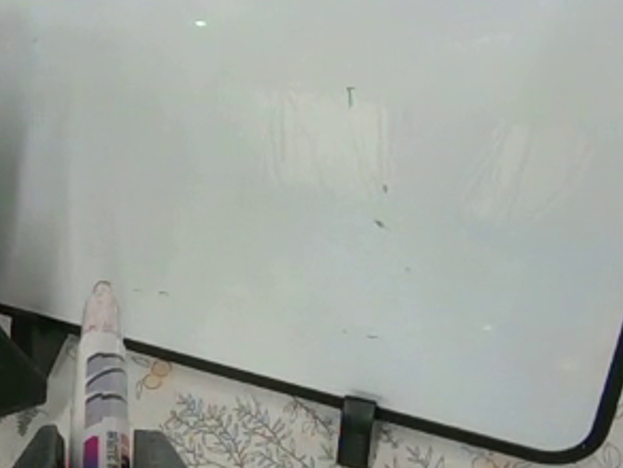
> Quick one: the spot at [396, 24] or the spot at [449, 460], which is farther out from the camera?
the spot at [449, 460]
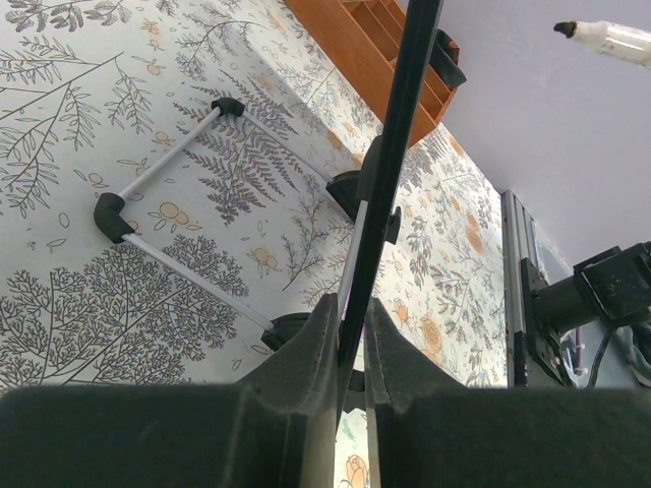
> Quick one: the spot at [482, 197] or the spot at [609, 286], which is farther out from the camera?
the spot at [482, 197]
